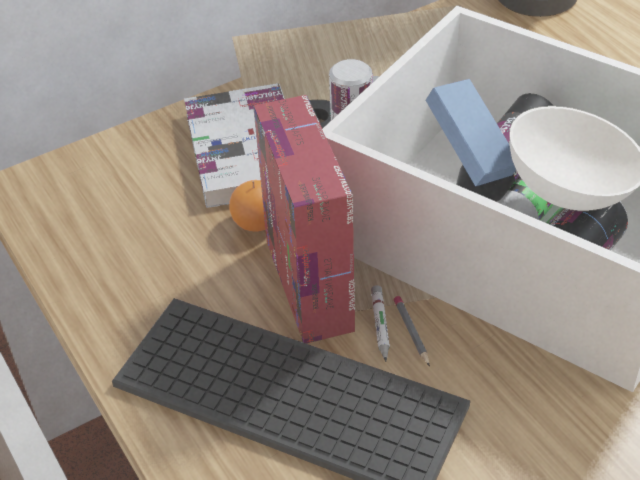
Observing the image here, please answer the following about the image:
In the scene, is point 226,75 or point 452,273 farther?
point 226,75

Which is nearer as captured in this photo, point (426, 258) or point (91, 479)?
point (426, 258)

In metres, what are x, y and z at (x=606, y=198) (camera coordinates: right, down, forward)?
(0.299, -0.043, 1.118)

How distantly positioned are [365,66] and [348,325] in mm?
339

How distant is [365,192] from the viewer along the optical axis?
3.902 ft

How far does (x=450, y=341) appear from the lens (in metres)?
1.18

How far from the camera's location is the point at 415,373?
1.15 metres

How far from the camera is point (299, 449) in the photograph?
42.26 inches

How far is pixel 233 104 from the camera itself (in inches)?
57.09

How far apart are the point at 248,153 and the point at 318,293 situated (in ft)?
1.01

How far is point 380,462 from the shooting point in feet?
3.46

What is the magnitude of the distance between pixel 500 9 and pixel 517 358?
681mm

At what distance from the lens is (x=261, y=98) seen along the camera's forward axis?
1457mm

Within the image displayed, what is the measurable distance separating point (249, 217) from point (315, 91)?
0.31m

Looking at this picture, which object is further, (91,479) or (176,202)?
(91,479)

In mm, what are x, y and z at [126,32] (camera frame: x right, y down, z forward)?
(-288, -309, 1596)

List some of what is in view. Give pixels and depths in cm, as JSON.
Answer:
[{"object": "marker", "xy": [380, 320], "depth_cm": 119.0}, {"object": "block", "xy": [472, 131], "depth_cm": 120.2}]

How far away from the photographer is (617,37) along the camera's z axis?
157.7 centimetres
